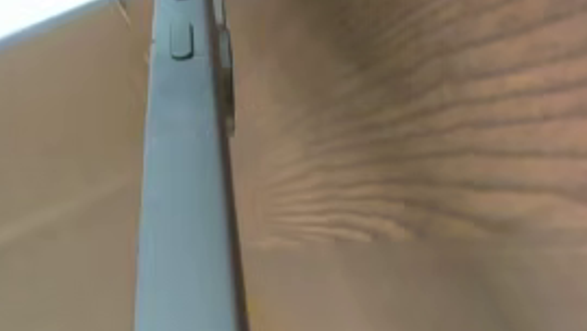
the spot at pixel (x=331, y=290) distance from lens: 574 mm
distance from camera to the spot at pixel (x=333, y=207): 492 mm
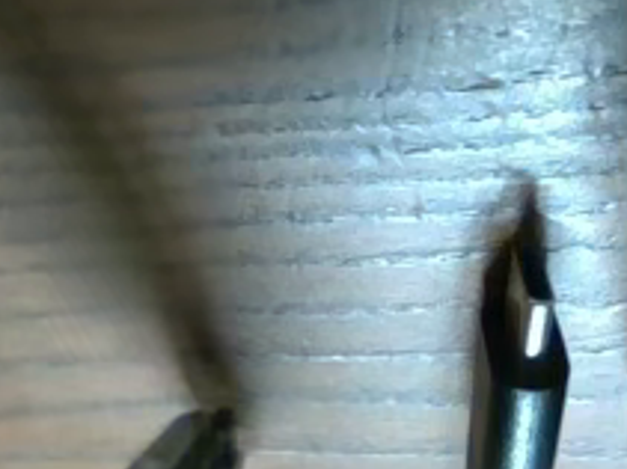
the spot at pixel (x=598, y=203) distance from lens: 75 mm
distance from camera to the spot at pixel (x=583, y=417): 99 mm
